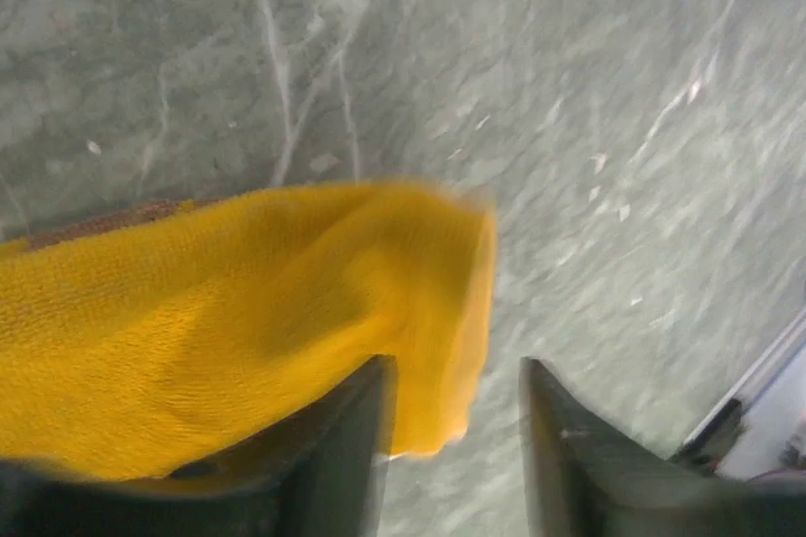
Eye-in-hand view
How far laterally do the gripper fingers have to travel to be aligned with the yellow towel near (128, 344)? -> Left by 8.5 cm.
